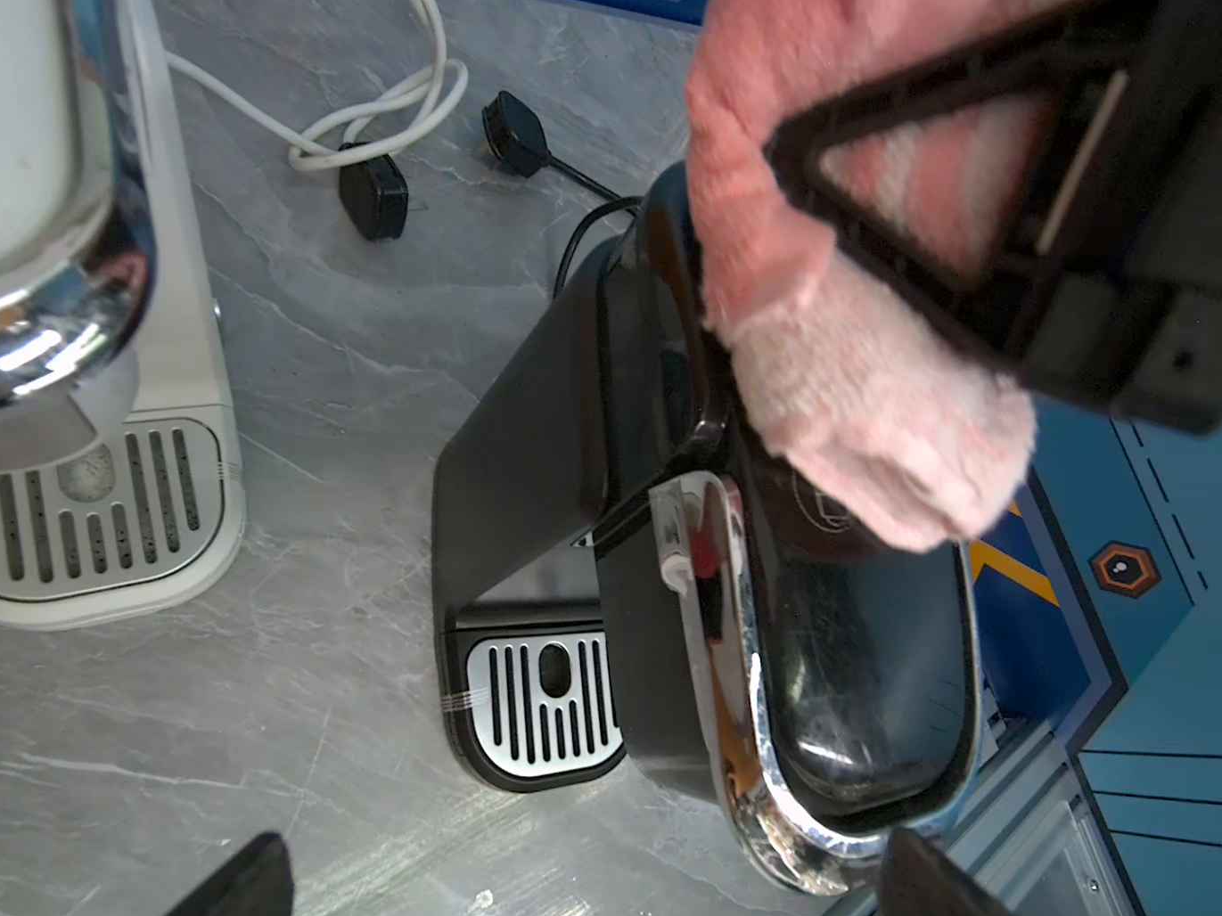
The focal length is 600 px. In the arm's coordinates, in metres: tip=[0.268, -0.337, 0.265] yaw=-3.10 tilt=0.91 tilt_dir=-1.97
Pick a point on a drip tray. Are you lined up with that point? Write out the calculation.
Drip tray: pixel (539, 702)
Going straight down, the gripper lands at: (354, 781)
Error right in the image ≈ 0.091 m
Error up in the image ≈ 0.037 m
Image right, in the arm's axes = (cos(yaw), sin(yaw)) = (cos(-3.10), sin(-3.10)) = (-0.999, -0.042)
Image up, in the arm's axes = (-sin(yaw), cos(yaw)) = (0.042, -0.999)
Move = error right × image right + error up × image up = 0.091 × (-0.999, -0.042) + 0.037 × (0.042, -0.999) = (-0.089, -0.041) m
Target = tip + move = (0.268, -0.337) + (-0.089, -0.041) = (0.179, -0.378) m
Length of the move = √((-0.089)² + (-0.041)²) = 0.098 m
Lined up (within 0.02 m)? 0.098 ≥ 0.02, so no
